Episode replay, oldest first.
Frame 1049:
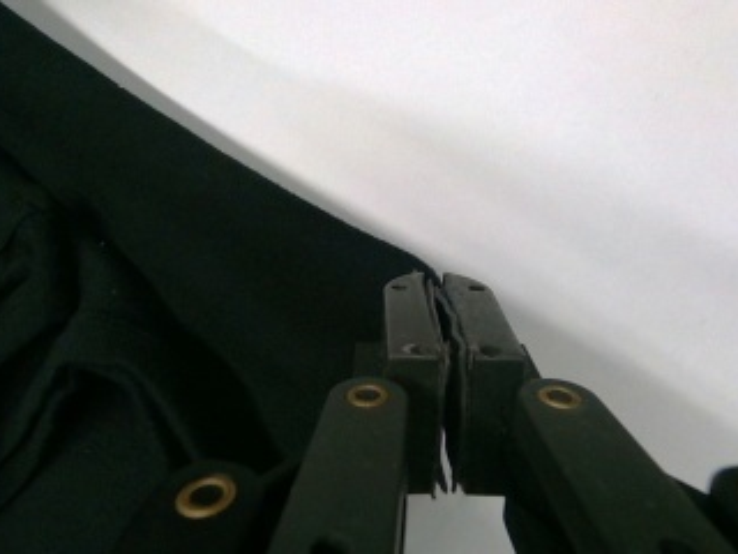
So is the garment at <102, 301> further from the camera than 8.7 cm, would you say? Yes
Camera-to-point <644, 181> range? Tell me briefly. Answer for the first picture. Point <644, 181> lies at roughly 18.9 cm from the camera.
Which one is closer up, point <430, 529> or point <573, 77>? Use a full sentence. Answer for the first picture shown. Comparing point <430, 529> with point <573, 77>, the nearer to the camera is point <430, 529>.
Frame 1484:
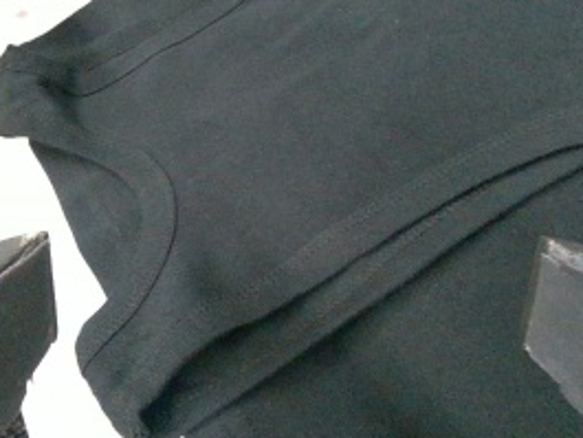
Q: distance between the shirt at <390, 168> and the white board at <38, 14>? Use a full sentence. The distance from the shirt at <390, 168> to the white board at <38, 14> is 27.9 cm.
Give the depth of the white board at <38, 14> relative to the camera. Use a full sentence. From the lens, the white board at <38, 14> is about 31.3 cm away.
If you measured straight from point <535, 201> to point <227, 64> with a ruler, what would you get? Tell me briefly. As the crow flies, point <535, 201> to point <227, 64> is 15.0 cm.
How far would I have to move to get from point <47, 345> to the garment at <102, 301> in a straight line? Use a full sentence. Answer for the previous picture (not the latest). The real-world distance between point <47, 345> and the garment at <102, 301> is approximately 2.8 cm.
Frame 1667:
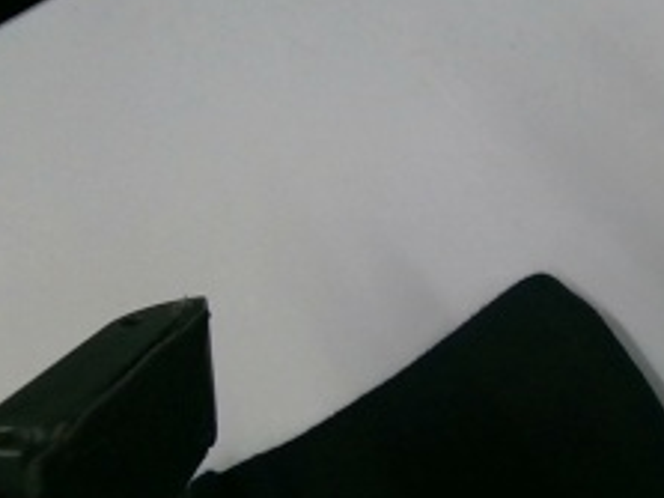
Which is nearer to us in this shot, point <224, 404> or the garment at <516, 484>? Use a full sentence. Weighing point <224, 404> against the garment at <516, 484> for camera distance, the nearer is the garment at <516, 484>.
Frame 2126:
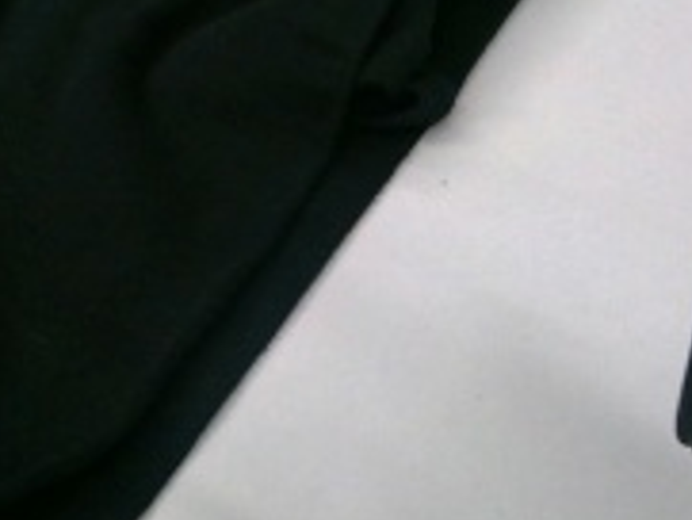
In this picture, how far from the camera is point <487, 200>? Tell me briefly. In camera coordinates, point <487, 200> has a depth of 20.9 cm.
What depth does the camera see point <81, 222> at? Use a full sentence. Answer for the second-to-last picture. Relative to the camera, point <81, 222> sits at a depth of 20.0 cm.
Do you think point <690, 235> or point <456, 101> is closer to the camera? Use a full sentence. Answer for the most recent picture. Between point <690, 235> and point <456, 101>, the one more in the foreground is point <690, 235>.
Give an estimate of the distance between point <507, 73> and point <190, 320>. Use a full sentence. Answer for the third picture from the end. Taking depth into account, point <507, 73> and point <190, 320> are 15.2 cm apart.
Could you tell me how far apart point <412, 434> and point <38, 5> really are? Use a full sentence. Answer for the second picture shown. The actual distance between point <412, 434> and point <38, 5> is close to 35.1 cm.
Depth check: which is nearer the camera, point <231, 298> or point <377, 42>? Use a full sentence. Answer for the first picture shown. Weighing point <231, 298> against point <377, 42> for camera distance, the nearer is point <231, 298>.
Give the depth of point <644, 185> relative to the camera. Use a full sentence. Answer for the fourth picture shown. From where the picture was taken, point <644, 185> is about 20.8 cm away.
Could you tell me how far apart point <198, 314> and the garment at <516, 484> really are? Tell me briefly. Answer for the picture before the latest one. Straight-line distance, point <198, 314> to the garment at <516, 484>: 7.3 cm.
